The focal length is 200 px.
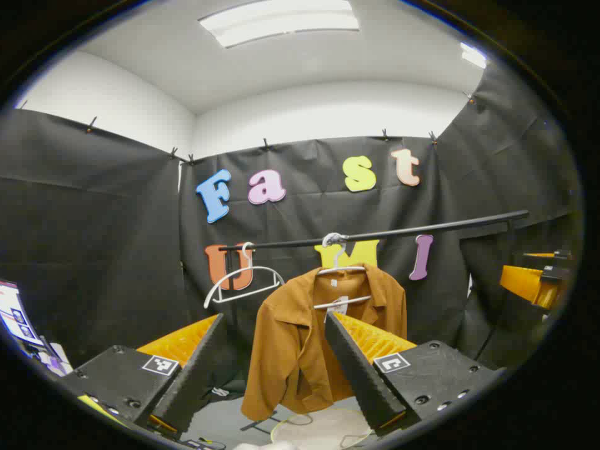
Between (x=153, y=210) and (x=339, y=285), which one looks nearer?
(x=339, y=285)

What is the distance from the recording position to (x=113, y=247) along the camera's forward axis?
23.19 inches

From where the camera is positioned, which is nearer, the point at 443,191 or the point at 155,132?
the point at 443,191

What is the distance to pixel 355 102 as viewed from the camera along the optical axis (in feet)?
5.34

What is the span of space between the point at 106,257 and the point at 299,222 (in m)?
0.96

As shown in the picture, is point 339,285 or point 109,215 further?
point 109,215

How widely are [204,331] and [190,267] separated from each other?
41.81 inches

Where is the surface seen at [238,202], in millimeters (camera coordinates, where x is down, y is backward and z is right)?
(-140, -1051, -335)

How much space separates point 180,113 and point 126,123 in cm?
78.5

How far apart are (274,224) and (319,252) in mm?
279

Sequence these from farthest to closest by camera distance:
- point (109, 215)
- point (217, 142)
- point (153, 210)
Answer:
point (217, 142)
point (153, 210)
point (109, 215)

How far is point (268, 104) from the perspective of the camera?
1.73 m

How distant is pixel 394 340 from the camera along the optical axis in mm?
93

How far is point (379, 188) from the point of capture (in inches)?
39.42

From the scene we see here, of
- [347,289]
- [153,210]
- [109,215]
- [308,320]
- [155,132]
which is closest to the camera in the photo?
[308,320]

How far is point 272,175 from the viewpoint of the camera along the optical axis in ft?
3.50

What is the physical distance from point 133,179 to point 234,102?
171.0 centimetres

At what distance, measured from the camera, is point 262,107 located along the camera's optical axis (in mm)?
1734

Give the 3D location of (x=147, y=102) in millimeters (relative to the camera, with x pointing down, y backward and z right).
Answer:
(-1376, -1132, -1406)

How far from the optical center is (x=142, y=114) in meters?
1.12

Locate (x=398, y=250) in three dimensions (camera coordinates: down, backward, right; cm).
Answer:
(14.3, -93.4, 51.0)

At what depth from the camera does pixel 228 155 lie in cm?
112.3

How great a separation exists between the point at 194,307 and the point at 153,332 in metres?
0.33
